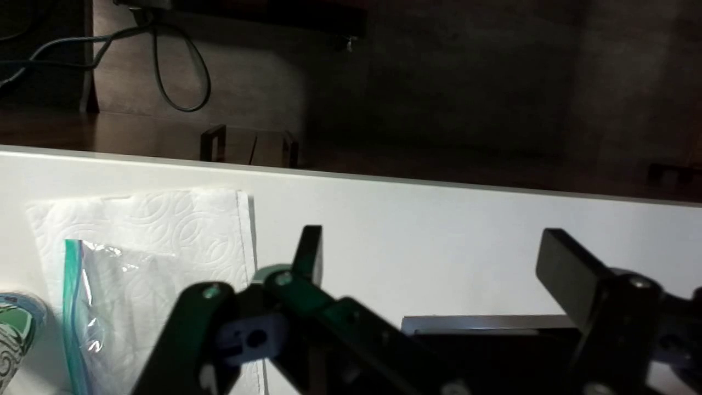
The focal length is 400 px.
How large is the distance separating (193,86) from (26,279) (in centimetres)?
89.4

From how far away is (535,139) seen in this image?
1398 millimetres

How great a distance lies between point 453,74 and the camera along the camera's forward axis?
128.8cm

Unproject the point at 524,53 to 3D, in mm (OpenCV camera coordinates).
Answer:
(559, -475, 1314)

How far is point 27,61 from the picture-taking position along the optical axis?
1.03 meters

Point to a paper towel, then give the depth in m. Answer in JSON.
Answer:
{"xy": [181, 220], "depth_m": 0.385}

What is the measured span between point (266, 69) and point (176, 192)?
2.914ft

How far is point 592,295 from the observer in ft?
0.41

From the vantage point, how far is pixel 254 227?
405mm

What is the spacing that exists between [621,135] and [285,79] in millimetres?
1209

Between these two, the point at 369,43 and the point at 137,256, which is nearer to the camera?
the point at 137,256

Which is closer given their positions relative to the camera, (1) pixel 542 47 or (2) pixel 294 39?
(2) pixel 294 39

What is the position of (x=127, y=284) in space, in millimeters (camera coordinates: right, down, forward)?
(-218, 83, 389)

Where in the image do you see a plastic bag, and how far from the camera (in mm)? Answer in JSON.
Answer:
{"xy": [126, 306], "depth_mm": 394}

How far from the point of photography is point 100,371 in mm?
401

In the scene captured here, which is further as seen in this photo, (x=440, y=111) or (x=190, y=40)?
(x=440, y=111)

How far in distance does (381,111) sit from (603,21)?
0.81 meters

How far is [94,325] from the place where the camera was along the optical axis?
38.7 cm

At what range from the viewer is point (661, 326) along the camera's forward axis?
0.327 feet
